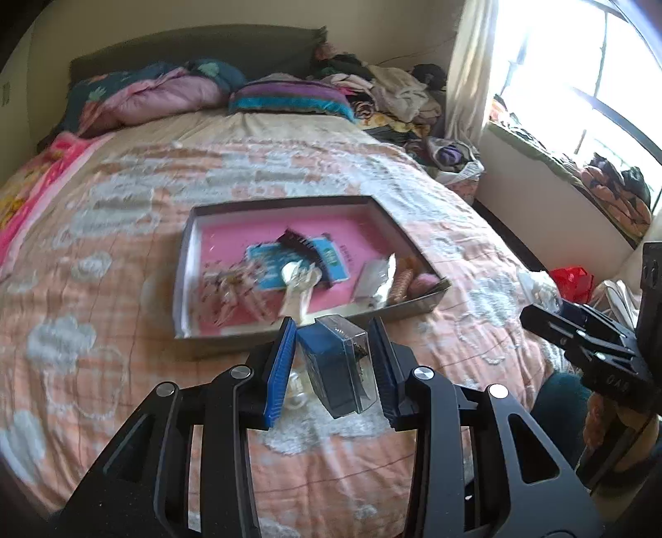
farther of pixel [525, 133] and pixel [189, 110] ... Pixel [525, 133]
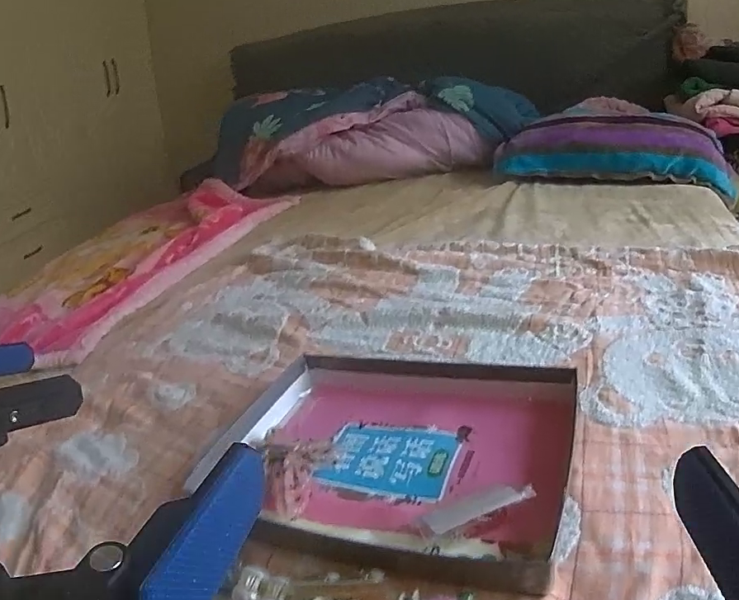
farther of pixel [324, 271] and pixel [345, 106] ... Pixel [345, 106]
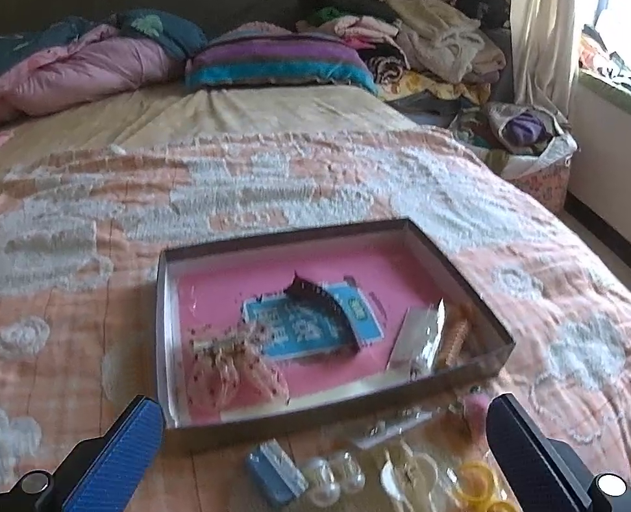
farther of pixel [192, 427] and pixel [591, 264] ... Pixel [591, 264]
